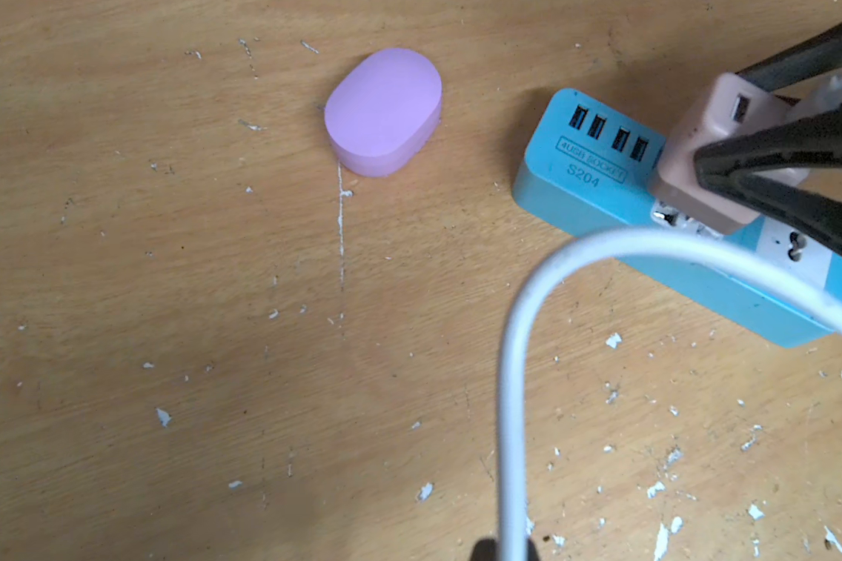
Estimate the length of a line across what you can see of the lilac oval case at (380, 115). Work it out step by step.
Real span ≈ 6.0 cm
Endpoints: (338, 158), (432, 63)
Span in pixels = √((432 − 338)² + (158 − 63)²) = 134 px
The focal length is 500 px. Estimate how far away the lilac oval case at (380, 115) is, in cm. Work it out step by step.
Distance from the camera = focal length × real span ÷ span in pixels = 500 × 6.0 ÷ 134 = 22.4 cm
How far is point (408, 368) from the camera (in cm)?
21.5
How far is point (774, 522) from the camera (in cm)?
21.8
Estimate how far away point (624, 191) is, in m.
0.219
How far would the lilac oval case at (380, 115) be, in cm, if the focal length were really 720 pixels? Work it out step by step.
Distance from the camera = focal length × real span ÷ span in pixels = 720 × 6.0 ÷ 134 = 32.2 cm
